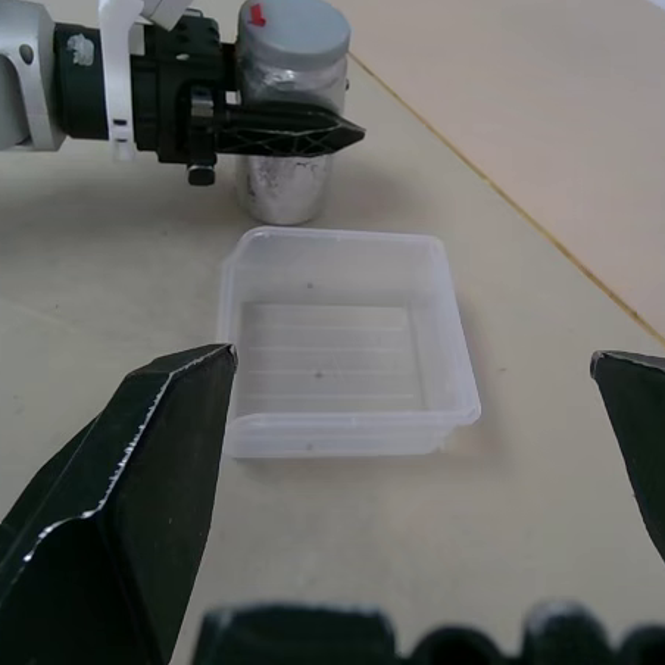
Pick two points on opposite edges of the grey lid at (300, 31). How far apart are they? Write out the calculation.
True size ≈ 5.0 cm
Opposite edges: (239, 31), (349, 31)
Apparent size = 349 − 239 = 110 px
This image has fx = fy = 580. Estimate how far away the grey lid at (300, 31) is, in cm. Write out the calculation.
Depth = focal length × true size / apparent size = 580 × 5.0 / 110 = 26.4 cm
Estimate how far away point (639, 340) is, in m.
0.326
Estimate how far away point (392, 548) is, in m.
0.230
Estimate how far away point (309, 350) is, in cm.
28.4
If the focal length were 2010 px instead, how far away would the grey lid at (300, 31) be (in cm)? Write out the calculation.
Depth = focal length × true size / apparent size = 2010 × 5.0 / 110 = 91.4 cm
